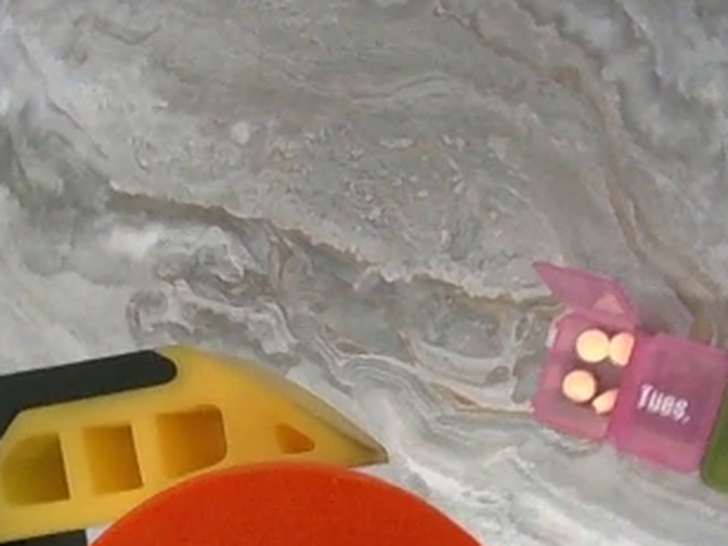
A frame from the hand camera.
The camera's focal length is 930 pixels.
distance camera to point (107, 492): 0.14 m
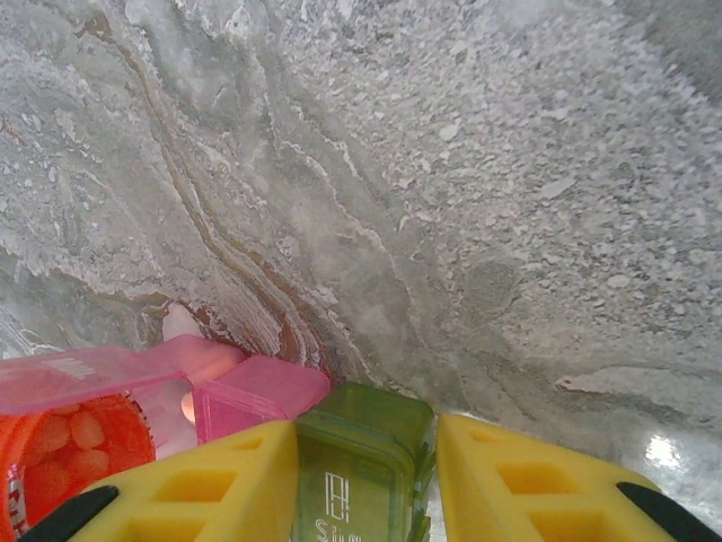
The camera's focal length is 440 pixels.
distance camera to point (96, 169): 0.14 m
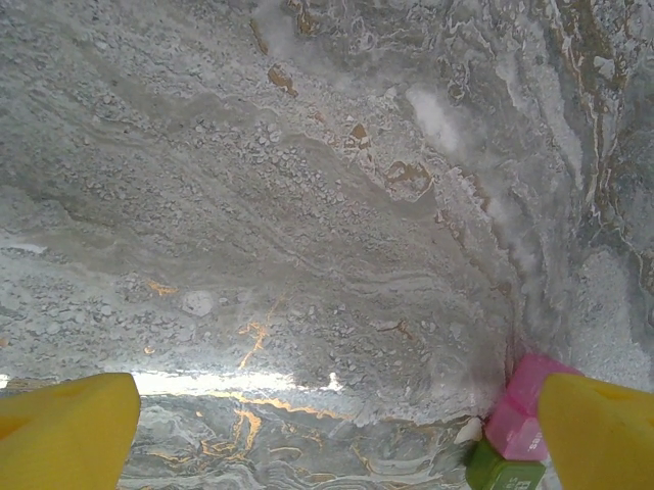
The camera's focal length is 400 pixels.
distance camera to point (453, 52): 0.15 m
